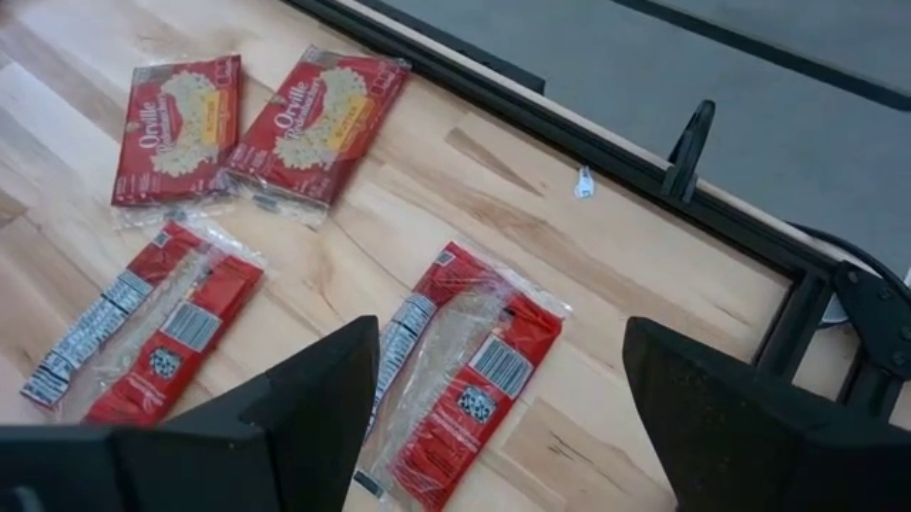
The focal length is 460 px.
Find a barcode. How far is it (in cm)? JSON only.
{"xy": [501, 364], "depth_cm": 31.5}
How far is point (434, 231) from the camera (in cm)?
37.6
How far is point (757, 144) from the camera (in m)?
1.40
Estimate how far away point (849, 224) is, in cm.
127.3
